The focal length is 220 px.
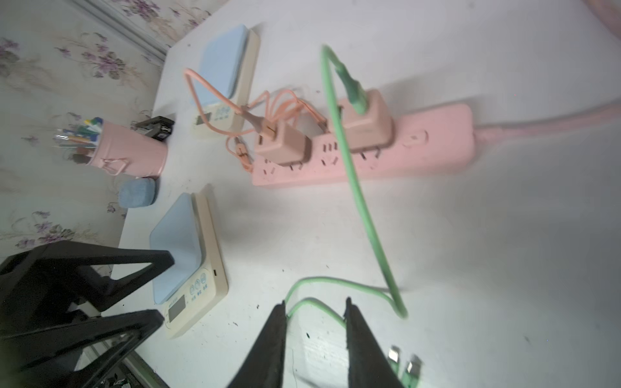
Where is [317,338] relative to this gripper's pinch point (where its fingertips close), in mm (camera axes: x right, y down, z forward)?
(5, 84, 120)

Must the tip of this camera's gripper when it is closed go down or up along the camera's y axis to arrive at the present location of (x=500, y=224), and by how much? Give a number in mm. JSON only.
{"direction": "up", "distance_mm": 29}

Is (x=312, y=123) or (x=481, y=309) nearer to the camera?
(x=481, y=309)

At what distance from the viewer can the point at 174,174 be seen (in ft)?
1.52

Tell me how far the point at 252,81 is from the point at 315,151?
0.730ft

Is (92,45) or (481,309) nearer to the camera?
(481,309)

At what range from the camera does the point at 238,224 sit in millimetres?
315

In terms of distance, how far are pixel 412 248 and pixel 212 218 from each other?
29.6 cm

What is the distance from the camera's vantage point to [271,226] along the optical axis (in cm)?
27.9

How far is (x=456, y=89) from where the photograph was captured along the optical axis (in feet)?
0.63

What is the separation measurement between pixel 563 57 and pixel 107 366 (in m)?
0.37

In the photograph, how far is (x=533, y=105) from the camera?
0.16 meters

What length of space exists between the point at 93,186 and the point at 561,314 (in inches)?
33.81

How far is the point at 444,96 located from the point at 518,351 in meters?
0.19

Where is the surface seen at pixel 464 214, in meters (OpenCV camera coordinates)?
(0.119, 0.016, 0.171)

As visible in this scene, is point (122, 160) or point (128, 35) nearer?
point (122, 160)

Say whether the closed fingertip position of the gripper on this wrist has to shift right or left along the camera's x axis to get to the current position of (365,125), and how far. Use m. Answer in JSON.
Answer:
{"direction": "right", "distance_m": 0.038}

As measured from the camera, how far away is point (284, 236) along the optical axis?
0.868ft

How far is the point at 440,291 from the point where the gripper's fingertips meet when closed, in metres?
0.12

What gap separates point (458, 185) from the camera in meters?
0.18

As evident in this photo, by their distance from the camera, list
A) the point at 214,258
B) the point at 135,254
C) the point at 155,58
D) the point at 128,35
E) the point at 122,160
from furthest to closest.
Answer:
the point at 155,58, the point at 128,35, the point at 122,160, the point at 214,258, the point at 135,254

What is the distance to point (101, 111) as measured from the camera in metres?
0.59

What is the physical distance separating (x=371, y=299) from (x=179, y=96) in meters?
0.60

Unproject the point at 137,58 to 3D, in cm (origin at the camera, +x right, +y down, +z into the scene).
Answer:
(-52.6, -37.5, 65.2)

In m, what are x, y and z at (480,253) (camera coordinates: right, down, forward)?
(0.124, 0.042, 0.160)

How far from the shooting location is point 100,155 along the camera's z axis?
16.41 inches

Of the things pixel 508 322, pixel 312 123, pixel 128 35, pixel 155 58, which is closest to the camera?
pixel 508 322
